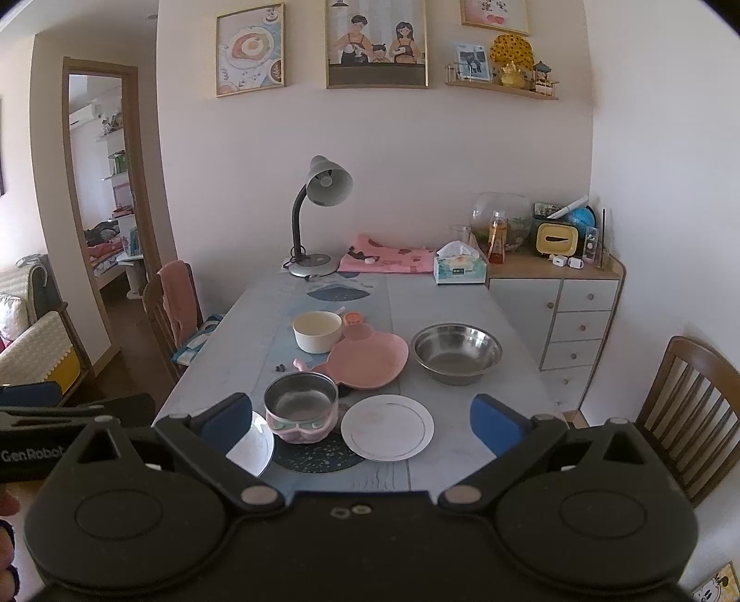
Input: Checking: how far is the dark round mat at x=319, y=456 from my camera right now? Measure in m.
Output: It's roughly 0.512 m from the lens.
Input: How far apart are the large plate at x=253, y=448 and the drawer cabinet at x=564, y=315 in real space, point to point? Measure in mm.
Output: 1140 mm or so.
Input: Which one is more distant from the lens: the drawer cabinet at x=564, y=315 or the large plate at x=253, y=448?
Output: The drawer cabinet sits farther back.
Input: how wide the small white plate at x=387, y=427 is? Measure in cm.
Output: Around 15.7 cm, I'd say.
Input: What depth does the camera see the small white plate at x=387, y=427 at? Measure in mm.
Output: Its depth is about 565 mm.
